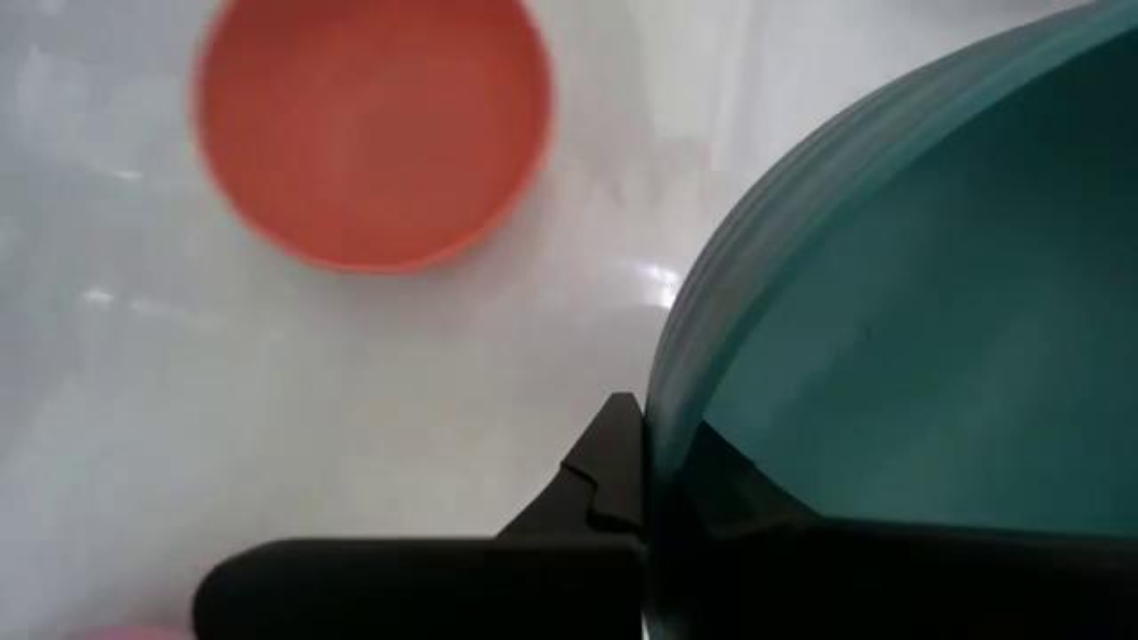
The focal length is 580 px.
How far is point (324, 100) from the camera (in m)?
0.288
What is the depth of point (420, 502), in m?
0.290
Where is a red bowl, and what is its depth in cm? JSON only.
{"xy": [370, 132], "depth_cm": 29.5}
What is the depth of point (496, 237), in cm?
30.4
